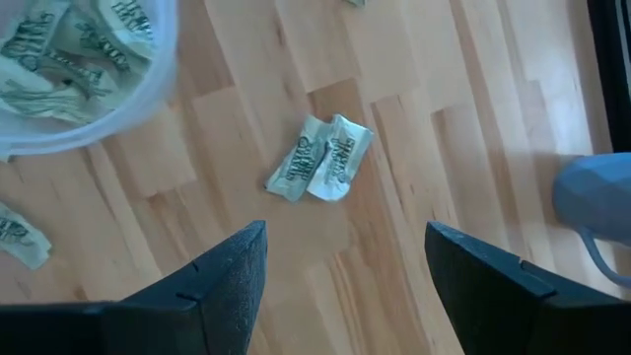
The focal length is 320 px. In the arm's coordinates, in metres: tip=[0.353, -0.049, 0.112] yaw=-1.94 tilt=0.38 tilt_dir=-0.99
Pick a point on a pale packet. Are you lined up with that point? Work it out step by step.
Pale packet: pixel (349, 138)
Going straight down, the gripper lands at: (296, 196)
Gap right in the image: about 0.039 m
Gap up in the image: about 0.042 m
Image right, in the arm's axes = (cos(yaw), sin(yaw)) = (cos(-1.94), sin(-1.94)) = (-0.361, -0.933)
Image up, in the arm's axes = (-sin(yaw), cos(yaw)) = (0.933, -0.361)
Move = gap right * image right + gap up * image up = 0.039 * (-0.361, -0.933) + 0.042 * (0.933, -0.361) = (0.025, -0.052) m
Target = tip + move = (0.353, -0.049) + (0.025, -0.052) = (0.378, -0.101) m
Length of the move = sqrt(0.025^2 + (-0.052)^2) = 0.058 m
Lined up (within 0.02 m)? 0.058 >= 0.02, so no
